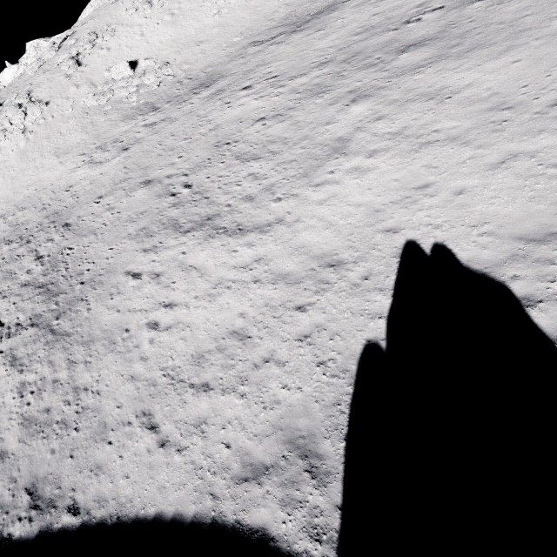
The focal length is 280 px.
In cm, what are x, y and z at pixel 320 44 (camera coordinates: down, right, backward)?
(-1630, 294, -1942)

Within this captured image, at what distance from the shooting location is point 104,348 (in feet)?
38.4

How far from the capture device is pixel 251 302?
1045 cm

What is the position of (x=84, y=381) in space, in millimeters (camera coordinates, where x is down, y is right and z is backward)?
(4094, -7686, -11055)

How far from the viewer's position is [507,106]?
32.7 ft

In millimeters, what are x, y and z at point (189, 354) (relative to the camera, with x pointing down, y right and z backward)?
(2784, -3261, -10180)

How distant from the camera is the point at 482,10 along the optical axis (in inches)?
524

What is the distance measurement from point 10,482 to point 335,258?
44.5 ft

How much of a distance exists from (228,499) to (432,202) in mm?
10750

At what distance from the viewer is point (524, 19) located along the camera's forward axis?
11.7 meters

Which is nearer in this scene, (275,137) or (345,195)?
(345,195)

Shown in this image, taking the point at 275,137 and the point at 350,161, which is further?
the point at 275,137

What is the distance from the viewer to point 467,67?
11844 millimetres

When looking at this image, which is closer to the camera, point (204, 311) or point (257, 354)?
point (257, 354)

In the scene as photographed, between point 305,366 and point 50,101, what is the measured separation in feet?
144

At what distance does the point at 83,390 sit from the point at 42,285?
28.7 ft

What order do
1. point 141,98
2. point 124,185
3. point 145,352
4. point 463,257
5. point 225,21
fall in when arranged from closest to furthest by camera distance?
point 463,257 < point 145,352 < point 124,185 < point 141,98 < point 225,21

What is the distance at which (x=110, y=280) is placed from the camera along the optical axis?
1408 centimetres

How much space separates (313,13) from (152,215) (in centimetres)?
2421

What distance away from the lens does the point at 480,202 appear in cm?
868

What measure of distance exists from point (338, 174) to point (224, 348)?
8660mm

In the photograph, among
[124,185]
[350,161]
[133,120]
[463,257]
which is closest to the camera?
[463,257]

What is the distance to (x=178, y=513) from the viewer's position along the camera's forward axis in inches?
288
